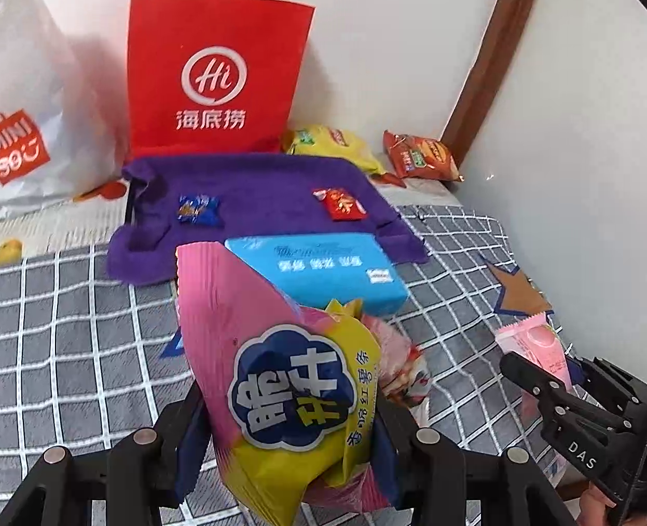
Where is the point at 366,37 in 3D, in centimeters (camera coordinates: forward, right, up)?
(47.4, 9.2, 41.2)

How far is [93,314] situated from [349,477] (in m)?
0.27

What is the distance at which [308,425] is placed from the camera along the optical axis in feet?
0.27

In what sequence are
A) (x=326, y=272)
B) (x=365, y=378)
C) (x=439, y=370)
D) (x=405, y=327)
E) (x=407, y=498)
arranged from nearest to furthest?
1. (x=407, y=498)
2. (x=365, y=378)
3. (x=326, y=272)
4. (x=439, y=370)
5. (x=405, y=327)

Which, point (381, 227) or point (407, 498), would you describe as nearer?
point (407, 498)

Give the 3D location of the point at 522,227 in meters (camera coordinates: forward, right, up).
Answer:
(0.607, 0.442, 0.087)

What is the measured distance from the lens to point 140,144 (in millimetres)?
370

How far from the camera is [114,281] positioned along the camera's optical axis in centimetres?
26.7

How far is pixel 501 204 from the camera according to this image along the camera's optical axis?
0.65 m

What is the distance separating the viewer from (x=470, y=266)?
0.46 metres

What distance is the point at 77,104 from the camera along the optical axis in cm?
26.5

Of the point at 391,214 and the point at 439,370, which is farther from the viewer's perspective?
the point at 391,214

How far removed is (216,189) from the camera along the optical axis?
1.357 ft

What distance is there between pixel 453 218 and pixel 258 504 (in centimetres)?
55.7

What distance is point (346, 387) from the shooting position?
0.269 feet

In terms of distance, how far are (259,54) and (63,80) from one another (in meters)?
0.25

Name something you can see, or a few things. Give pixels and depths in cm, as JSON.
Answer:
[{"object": "blue-wrapped sweet", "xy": [198, 207], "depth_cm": 35.2}, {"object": "pink-and-yellow crinkly chip bag", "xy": [285, 390], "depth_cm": 8.1}]

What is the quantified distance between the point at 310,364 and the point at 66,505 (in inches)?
2.86
